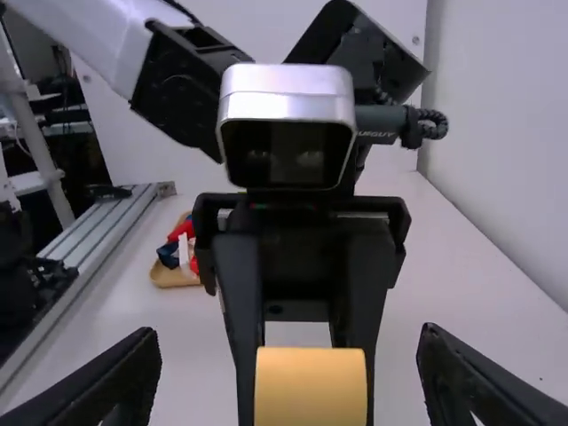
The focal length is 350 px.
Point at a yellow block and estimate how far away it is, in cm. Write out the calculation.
Location: (306, 386)
Edges: (256, 386), (366, 386)
Span in pixels = 366 - 256 = 110 px
Real span ≈ 3.1 cm
Distance = focal length · real span / span in pixels = 350 · 3.1 / 110 = 9.9 cm
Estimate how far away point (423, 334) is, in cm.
9.1
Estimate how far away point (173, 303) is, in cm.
51.9
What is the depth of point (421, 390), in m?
0.355
